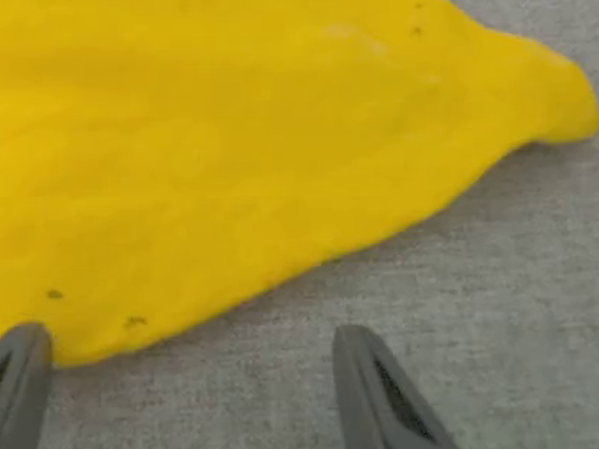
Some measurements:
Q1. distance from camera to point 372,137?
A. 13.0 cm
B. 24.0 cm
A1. A.

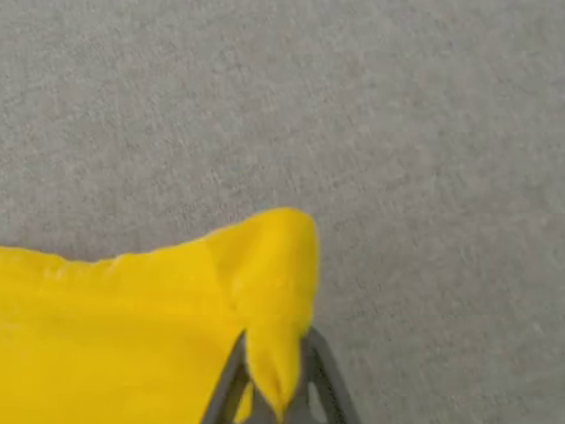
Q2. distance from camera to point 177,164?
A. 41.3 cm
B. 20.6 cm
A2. B.

